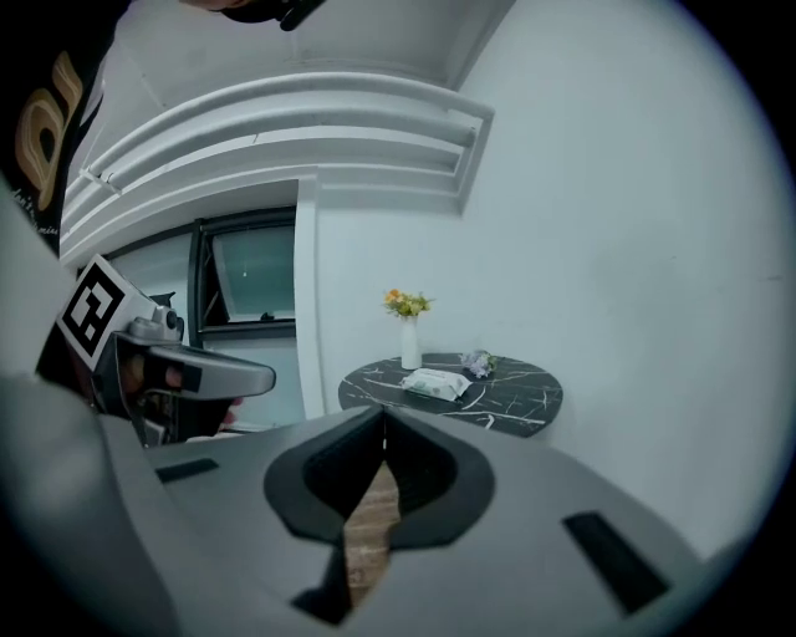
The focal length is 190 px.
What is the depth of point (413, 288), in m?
1.103
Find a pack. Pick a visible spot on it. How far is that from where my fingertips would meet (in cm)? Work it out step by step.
Where the fingertips would meet: pixel (379, 405), depth ≈ 10.7 cm
Pack: pixel (438, 382), depth ≈ 52.2 cm
Ahead = object depth − fingertip depth = 52.2 − 10.7 = 41.5 cm
Right of the fingertips ≈ 14.7 cm
Down from the fingertips ≈ 13.6 cm
Distance = √(ahead² + right² + down²) = √(41.5² + 14.7² + 13.6²) = 46.1 cm
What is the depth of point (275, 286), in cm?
136.7
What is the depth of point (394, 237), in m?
1.078
